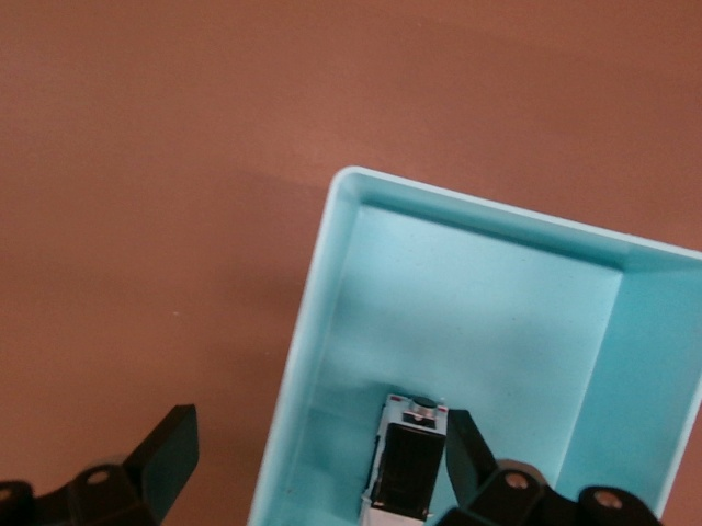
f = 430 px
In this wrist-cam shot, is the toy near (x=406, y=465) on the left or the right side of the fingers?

Right.

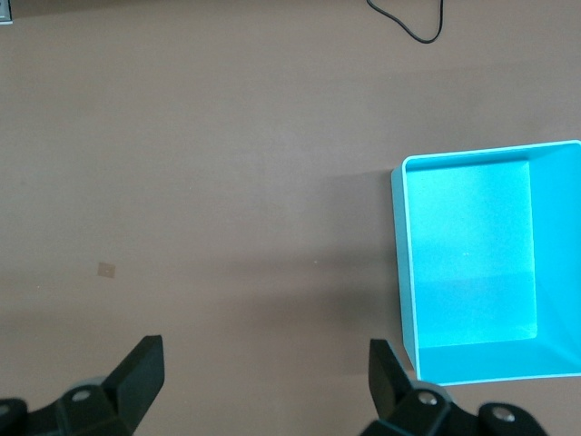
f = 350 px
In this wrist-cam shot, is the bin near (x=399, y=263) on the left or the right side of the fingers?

Right.

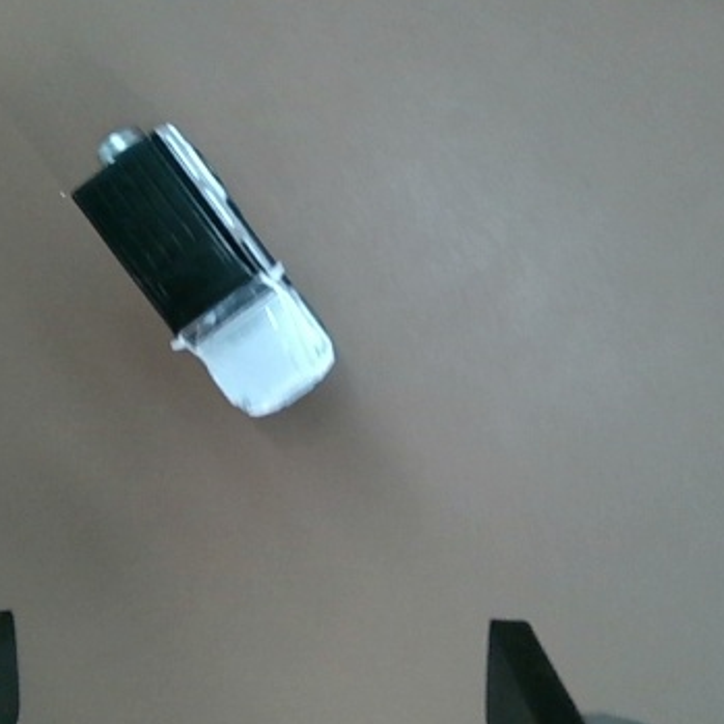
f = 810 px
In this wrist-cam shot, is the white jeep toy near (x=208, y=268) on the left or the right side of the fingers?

Left.

